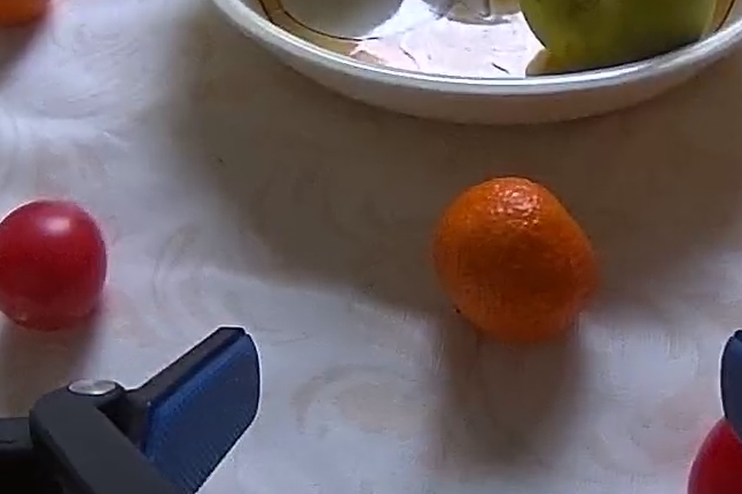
Which way should the mandarin at [514, 260] slide to get closer to the centre of the photo, left or right?

Left.

A card covers exactly one half of the image, left or right. Which half must it be if the red ball-like fruit at [46, 263] is showing?

Right.

To slip past the mandarin at [514, 260] without contact, should the gripper travel along the left or right part of the frame?

Left.

